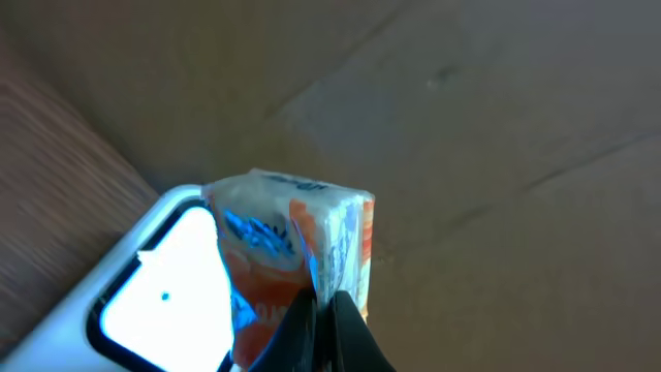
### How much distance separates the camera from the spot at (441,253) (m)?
Looks like 0.262 m.

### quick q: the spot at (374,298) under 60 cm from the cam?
yes

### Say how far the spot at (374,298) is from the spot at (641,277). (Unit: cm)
About 19.6 cm, straight-line.

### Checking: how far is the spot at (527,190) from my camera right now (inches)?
Estimated at 9.0 in.

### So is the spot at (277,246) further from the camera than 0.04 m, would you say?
yes

